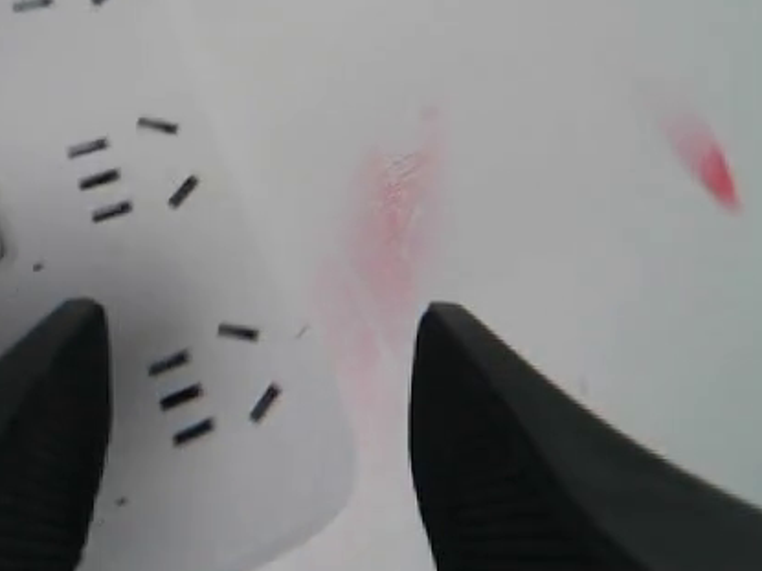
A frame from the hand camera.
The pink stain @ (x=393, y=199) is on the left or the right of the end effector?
Right.
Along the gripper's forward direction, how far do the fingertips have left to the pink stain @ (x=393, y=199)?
4.2 inches.
